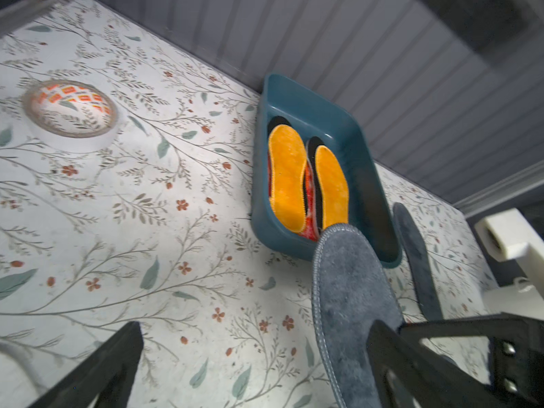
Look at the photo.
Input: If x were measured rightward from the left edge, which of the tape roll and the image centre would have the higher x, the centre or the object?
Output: The centre.
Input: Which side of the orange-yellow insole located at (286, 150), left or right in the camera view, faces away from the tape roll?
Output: Right.
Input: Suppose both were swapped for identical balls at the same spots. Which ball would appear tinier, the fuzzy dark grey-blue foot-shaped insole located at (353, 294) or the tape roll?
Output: The tape roll.
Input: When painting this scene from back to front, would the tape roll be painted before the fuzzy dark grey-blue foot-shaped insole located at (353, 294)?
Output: Yes.
